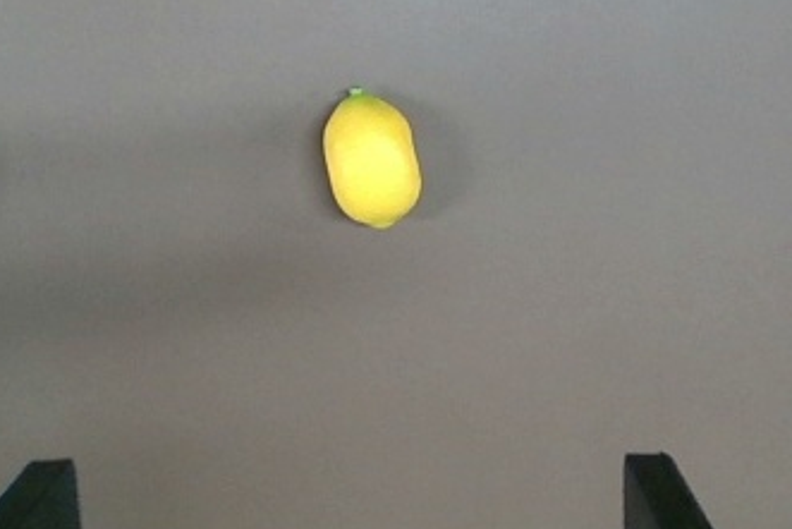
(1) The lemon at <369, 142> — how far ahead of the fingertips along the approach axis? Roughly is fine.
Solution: 43 centimeters
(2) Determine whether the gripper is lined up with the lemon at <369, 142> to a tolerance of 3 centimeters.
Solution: yes
